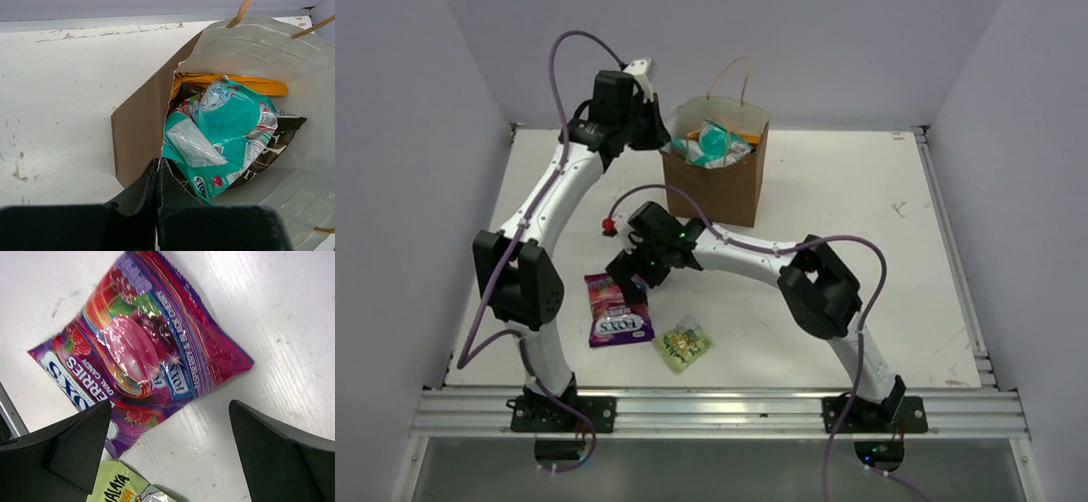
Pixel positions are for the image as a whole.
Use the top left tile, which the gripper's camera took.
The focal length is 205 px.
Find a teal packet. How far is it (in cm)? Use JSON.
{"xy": [231, 125], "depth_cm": 20.9}
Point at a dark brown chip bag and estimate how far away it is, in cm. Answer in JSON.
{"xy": [267, 152], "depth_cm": 23.7}
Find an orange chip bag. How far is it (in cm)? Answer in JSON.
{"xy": [261, 85], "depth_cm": 24.5}
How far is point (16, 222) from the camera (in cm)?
3.3
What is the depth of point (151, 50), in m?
0.42
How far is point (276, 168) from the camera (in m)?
0.26
